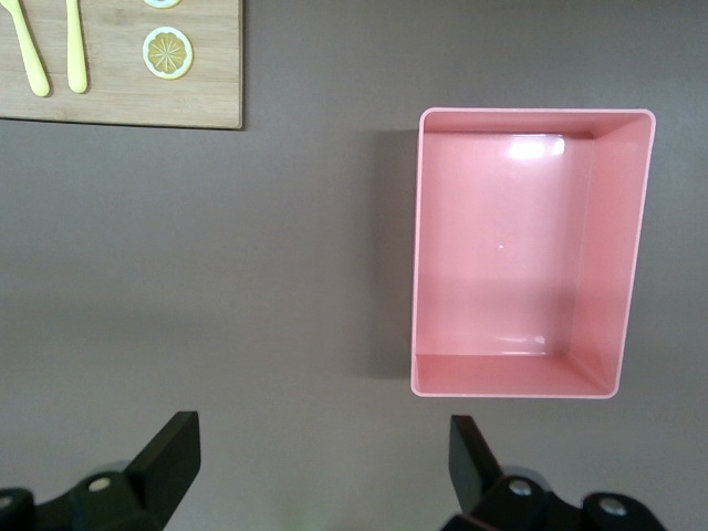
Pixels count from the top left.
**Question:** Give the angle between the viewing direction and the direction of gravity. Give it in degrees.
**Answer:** 12 deg

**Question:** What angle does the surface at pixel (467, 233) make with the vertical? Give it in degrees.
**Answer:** 90 deg

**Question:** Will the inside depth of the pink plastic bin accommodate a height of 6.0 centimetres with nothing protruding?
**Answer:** Yes

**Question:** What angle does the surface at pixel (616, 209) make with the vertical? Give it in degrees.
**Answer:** 5 deg

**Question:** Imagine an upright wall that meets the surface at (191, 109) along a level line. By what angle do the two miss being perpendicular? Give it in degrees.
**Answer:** 2 deg

